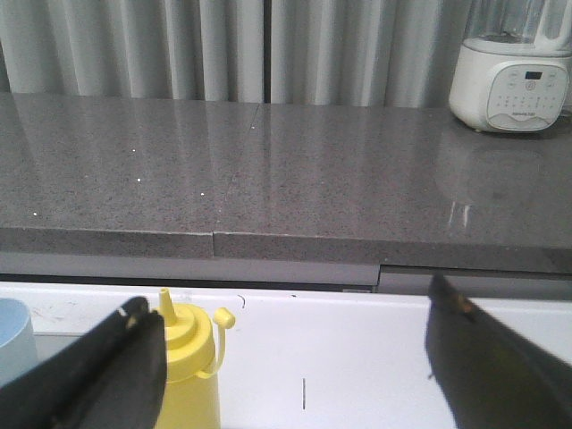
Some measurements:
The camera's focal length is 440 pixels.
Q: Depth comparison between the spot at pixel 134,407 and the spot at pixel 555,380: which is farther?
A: The spot at pixel 134,407.
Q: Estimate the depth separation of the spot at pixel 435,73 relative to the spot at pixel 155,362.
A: 102.3 cm.
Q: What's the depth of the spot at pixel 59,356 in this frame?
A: 8.4 cm.
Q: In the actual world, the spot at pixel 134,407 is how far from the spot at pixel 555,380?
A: 8.3 cm.
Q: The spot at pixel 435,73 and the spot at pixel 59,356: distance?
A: 119.0 cm.
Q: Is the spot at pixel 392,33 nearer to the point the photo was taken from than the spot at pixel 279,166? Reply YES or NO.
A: NO.
